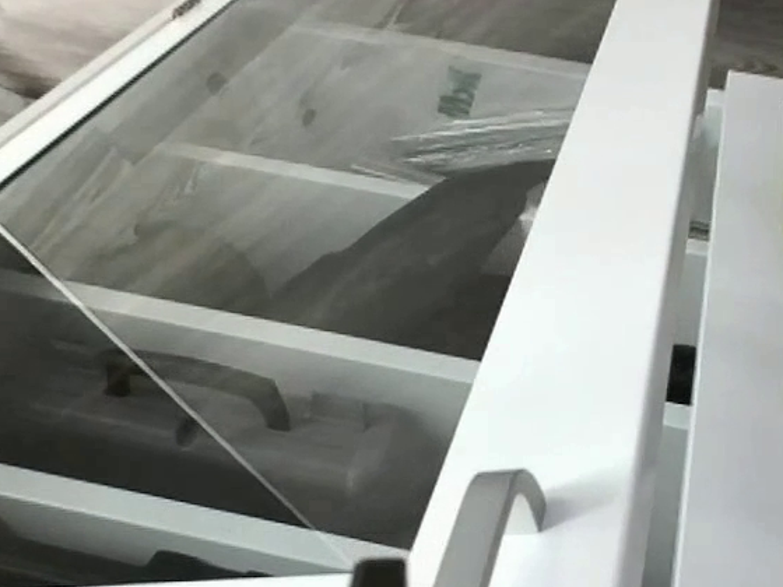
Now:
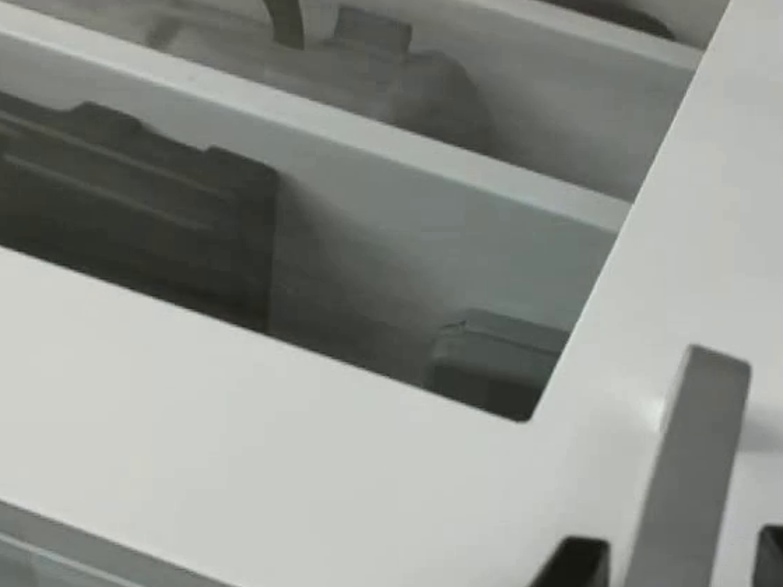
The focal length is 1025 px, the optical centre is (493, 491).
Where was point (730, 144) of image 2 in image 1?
out of view
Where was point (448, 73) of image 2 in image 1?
[396, 426]
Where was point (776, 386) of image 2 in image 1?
out of view
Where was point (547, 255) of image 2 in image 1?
out of view
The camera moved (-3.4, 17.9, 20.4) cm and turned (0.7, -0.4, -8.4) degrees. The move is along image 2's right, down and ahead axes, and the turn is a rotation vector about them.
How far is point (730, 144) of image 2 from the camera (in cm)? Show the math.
In image 1: out of view, so can't triangulate
Estimated depth ≈ 31.6 cm
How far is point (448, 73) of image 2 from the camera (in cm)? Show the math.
In image 1: (396, 426)
Lens distortion: small
With the camera's turn undone = (396, 426) rotated by (-0.7, 0.4, 8.4) degrees = (413, 426)
Disparity in y = 426 − 73 = 353 px
Pixels from centre = 426 − 491 = -65 px
Depth = (focal length × move down − pixels from centre × move ahead) ÷ disparity = (1025 × 17.9 − (-65) × 20.4) ÷ 353 = (18347.5 − (-1326)) ÷ 353 = 19673.5 ÷ 353 = 55.7 cm
